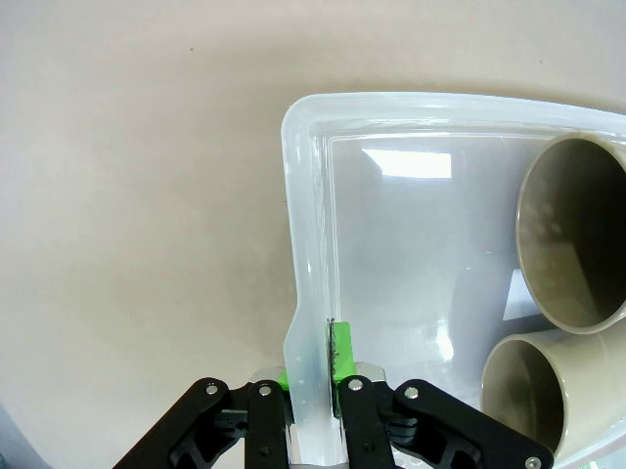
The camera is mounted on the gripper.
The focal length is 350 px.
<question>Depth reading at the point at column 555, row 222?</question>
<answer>Approx. 152 mm</answer>
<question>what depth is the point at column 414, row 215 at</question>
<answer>Approx. 161 mm</answer>
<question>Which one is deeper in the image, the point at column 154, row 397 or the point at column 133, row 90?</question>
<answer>The point at column 154, row 397</answer>
